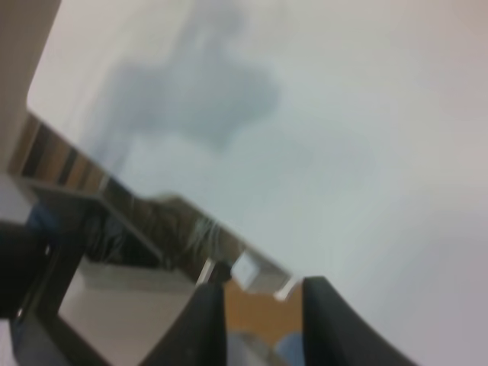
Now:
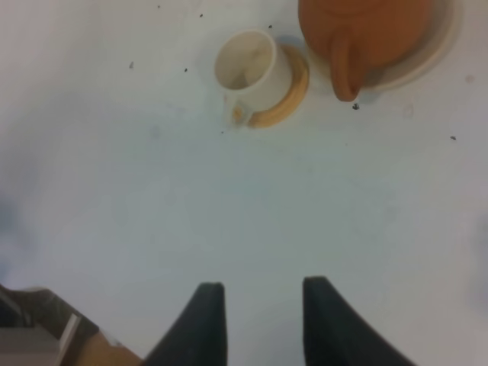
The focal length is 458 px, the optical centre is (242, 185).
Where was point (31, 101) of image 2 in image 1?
[159, 16]
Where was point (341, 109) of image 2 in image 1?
out of view
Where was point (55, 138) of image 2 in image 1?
[181, 47]
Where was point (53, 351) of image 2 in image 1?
[191, 291]
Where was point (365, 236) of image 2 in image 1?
out of view
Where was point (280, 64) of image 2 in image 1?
out of view
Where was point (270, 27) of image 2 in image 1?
out of view
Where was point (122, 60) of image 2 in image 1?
out of view
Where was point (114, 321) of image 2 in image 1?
[244, 219]
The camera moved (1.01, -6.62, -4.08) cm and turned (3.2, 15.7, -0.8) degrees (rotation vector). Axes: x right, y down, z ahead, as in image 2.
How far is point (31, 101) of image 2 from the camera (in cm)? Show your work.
Match in image 1: (159, 16)
Lens distortion: small
With the camera's turn undone = (159, 16) rotated by (-3.2, -15.7, 0.8) degrees = (25, 28)
Parallax in y = 28 - 101 = -73 px
Pixels from centre = 28 - 185 = -157 px
Depth = (focal length · move down - pixels from centre · move ahead) / parallax = (458 · (-6.62) - (-157) · (-4.08)) / (-73) = (-3031.96 - 640.56) / (-73) = -3672.52 / (-73) = 50.3 cm
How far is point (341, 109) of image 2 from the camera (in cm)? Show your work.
Match in image 1: out of view, so can't triangulate
Depth by eye ≈ 35.6 cm
